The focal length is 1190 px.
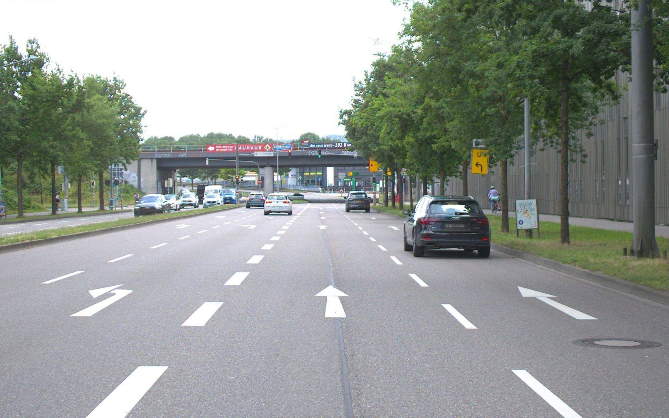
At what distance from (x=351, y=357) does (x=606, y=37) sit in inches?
723

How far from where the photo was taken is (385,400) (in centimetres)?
866

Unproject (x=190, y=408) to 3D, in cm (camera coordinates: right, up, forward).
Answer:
(-98, -140, 825)

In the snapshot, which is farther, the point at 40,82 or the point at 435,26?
the point at 40,82

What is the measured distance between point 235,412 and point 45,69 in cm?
7181

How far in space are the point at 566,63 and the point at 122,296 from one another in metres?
17.4

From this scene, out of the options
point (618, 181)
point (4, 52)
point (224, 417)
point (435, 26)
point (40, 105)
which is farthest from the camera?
point (40, 105)

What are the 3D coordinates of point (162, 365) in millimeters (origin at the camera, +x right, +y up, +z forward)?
(-1456, -1370, 10220)

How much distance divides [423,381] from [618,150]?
45425 mm

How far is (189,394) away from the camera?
8825 millimetres

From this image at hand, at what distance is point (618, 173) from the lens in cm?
5352

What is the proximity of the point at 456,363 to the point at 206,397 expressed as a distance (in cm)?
277

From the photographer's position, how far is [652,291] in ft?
56.4

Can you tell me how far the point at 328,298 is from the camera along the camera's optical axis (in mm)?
16579

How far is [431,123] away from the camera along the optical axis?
58070mm

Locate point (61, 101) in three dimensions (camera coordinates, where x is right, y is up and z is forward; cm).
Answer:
(-1764, 669, 7775)

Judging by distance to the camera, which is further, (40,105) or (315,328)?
(40,105)

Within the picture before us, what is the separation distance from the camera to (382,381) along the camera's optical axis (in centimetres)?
950

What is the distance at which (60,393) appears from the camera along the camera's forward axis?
880cm

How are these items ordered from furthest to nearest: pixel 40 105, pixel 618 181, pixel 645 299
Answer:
pixel 40 105 → pixel 618 181 → pixel 645 299

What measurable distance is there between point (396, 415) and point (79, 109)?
73006 millimetres

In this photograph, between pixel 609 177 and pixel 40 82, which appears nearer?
pixel 609 177

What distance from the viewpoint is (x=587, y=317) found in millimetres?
14517
